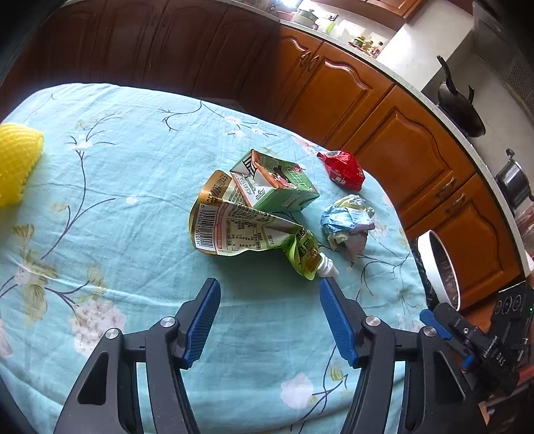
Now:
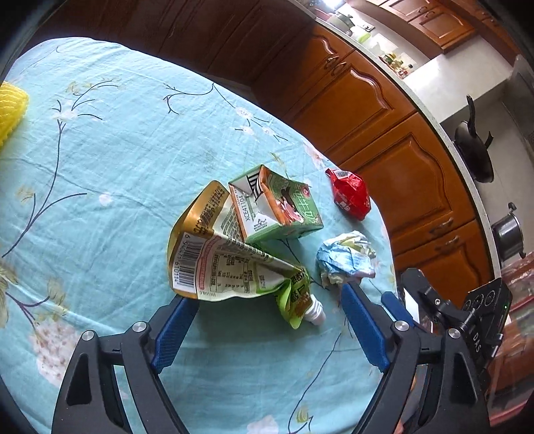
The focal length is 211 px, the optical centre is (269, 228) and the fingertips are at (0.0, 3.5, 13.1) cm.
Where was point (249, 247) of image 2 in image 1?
[253, 209]
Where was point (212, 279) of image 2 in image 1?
[227, 241]
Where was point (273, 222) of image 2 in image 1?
[269, 188]
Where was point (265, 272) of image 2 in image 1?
[272, 232]
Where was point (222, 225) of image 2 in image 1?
[229, 199]
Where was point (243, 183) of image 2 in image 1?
[241, 168]
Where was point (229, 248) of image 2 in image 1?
[237, 213]
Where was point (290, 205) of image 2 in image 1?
[284, 178]
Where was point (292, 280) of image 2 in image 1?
[297, 236]
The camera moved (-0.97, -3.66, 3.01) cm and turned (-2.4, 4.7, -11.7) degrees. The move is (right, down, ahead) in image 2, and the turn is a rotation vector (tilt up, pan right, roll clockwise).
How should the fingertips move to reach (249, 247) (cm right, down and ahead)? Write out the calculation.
Match in image 1: (253, 209)
Lens distortion: small
With the camera's turn undone = (253, 209) rotated by (2.4, -4.7, 11.7) degrees = (241, 195)
Parallax in y = 195 - 247 = -52 px
Pixels from centre = 195 - 228 = -33 px
Depth = (focal length * move down - pixels from centre * move ahead) / parallax = (211 * (-3.66) - (-33) * 3.01) / (-52) = (-772.26 - (-99.33)) / (-52) = -672.93 / (-52) = 12.9 cm
Right of the camera = (x - centre x) * depth / focal length = (249 - 269) * 12.9 / 211 = -1.2 cm
Down from the camera = (y - centre y) * depth / focal length = (247 - 228) * 12.9 / 211 = 1.2 cm
Offset = (right, down, depth) - fingertips = (-1.2, 1.2, 12.9) - (0.0, 3.5, 13.1) = (-1.2, -2.3, -0.2) cm
Between the fingers? no
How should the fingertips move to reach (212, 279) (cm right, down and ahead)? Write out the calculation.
Match in image 1: (227, 241)
Lens distortion: small
With the camera's turn undone = (227, 241) rotated by (2.4, -4.7, 11.7) degrees = (208, 222)
Parallax in y = 222 - 279 = -57 px
Pixels from centre = 222 - 228 = -6 px
Depth = (focal length * move down - pixels from centre * move ahead) / parallax = (211 * (-3.66) - (-6) * 3.01) / (-57) = (-772.26 - (-18.06)) / (-57) = -754.2 / (-57) = 13.2 cm
Right of the camera ~ -3.8 cm
Down from the camera ~ 3.4 cm
Offset = (right, down, depth) - fingertips = (-3.8, 3.4, 13.2) - (0.0, 3.5, 13.1) = (-3.8, -0.1, 0.1) cm
Between the fingers? maybe
